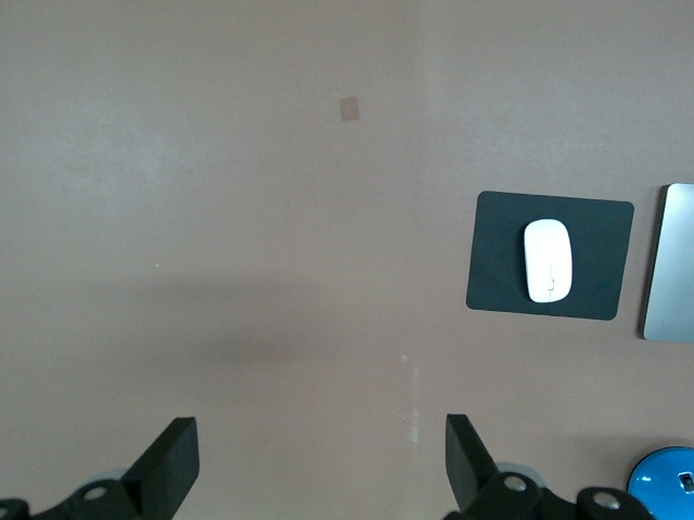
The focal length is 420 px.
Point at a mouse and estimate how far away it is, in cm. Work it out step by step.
Location: (545, 237)
Endpoints: (545, 218), (552, 302)
Apparent size = √((552 - 545)² + (302 - 218)²) = 84 px
Actual size ≈ 11.1 cm
Distance = focal length × actual size / apparent size = 420 × 11.1 / 84 = 55.5 cm
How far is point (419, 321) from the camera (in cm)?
59.0
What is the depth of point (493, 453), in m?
0.61
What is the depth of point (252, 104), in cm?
55.7
